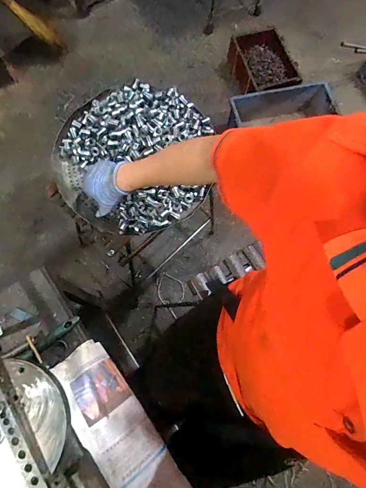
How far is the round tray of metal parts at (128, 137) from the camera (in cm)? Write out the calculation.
Edges: (59, 132), (214, 132)
Actual size ≈ 36.3 cm
Apparent size = 214 - 59 = 155 px
Focal length ≈ 310 px
Depth = focal length * actual size / apparent size = 310 * 36.3 / 155 = 72.6 cm
